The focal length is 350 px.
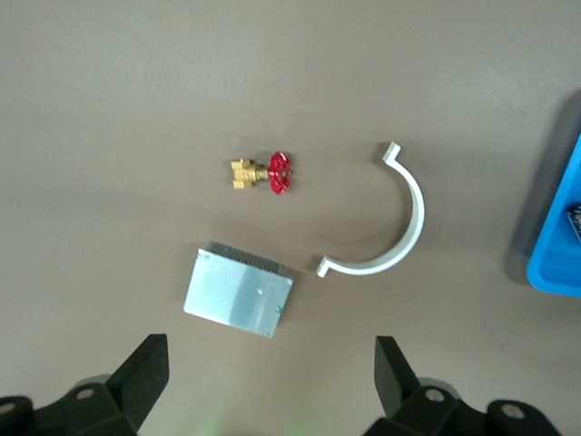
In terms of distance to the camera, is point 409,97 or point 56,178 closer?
point 409,97

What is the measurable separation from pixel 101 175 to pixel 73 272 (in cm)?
15.7

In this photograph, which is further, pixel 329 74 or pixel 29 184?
pixel 29 184

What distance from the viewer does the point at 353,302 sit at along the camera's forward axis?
20.27 inches

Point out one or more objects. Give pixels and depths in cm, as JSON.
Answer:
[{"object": "grey metal box", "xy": [239, 293], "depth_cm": 47.4}]

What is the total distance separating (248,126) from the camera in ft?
1.45

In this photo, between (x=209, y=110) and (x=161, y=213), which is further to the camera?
(x=161, y=213)

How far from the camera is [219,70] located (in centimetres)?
42.4

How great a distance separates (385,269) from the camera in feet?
1.63

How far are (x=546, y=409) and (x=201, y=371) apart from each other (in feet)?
1.84

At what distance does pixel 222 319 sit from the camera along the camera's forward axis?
1.597 feet

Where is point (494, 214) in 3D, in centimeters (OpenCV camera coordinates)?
(26.9, -0.9, 46.8)

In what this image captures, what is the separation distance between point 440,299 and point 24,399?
1.645ft

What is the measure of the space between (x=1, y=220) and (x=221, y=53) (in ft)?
1.27

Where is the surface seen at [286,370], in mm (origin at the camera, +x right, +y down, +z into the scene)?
(-11, 234, 555)

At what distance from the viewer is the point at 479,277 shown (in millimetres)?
497

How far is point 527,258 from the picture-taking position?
1.594 ft

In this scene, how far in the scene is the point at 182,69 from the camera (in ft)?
1.39
